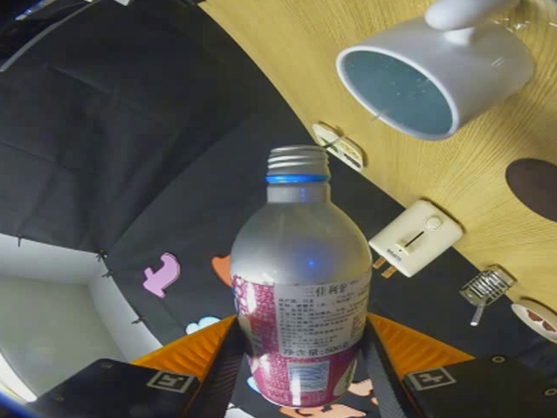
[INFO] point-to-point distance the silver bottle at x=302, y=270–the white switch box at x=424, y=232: 39.1 cm
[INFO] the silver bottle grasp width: 5.6 cm
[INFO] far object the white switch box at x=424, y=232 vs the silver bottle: The white switch box
